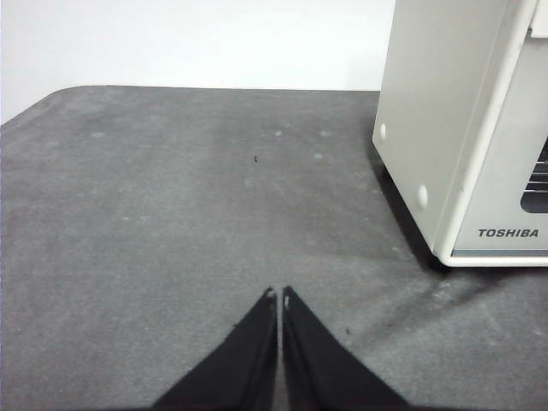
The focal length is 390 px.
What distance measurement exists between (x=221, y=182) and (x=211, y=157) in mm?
62

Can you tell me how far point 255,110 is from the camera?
0.606 m

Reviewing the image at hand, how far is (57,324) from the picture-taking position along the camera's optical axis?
0.830ft

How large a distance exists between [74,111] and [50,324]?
420 millimetres

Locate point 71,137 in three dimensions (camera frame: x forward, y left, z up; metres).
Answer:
(0.499, 0.266, 0.088)

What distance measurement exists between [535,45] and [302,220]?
0.218m

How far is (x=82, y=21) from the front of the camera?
621 millimetres

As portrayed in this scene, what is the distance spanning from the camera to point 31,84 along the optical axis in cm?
67.2

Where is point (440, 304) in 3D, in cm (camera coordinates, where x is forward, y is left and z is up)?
(27.6, -11.3, -7.0)

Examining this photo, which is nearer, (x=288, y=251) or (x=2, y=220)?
(x=288, y=251)

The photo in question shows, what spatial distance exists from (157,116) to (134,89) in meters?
0.144

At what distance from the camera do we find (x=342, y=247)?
0.328 m

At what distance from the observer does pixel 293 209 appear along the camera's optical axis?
0.374 metres

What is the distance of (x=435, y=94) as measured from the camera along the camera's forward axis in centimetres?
27.4

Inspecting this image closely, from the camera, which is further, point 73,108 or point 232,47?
point 232,47

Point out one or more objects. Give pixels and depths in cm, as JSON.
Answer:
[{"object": "grey table", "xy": [171, 215], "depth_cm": 35.9}]

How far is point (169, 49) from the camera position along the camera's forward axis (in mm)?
649

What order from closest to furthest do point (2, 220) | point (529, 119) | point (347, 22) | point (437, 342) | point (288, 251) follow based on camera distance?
1. point (529, 119)
2. point (437, 342)
3. point (288, 251)
4. point (2, 220)
5. point (347, 22)
